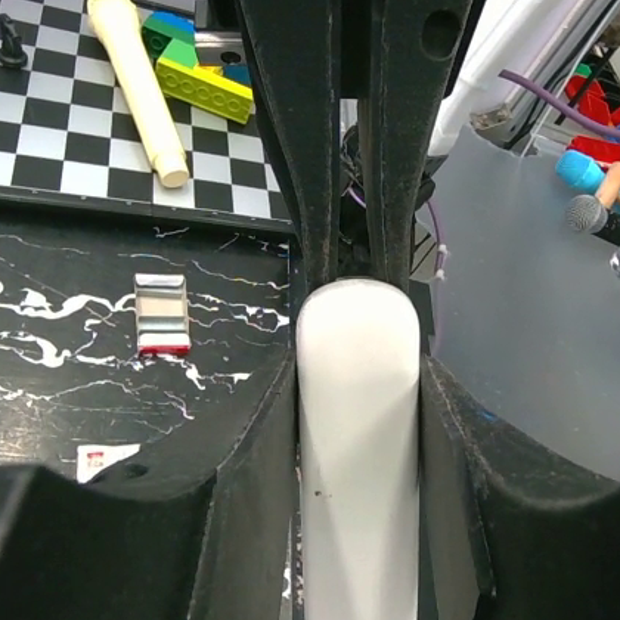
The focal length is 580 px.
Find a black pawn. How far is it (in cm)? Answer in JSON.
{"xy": [14, 58], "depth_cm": 51.8}
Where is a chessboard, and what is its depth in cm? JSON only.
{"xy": [46, 136], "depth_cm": 49.4}
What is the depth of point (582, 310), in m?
0.697
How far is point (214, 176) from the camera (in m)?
0.547
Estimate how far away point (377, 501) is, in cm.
12.7
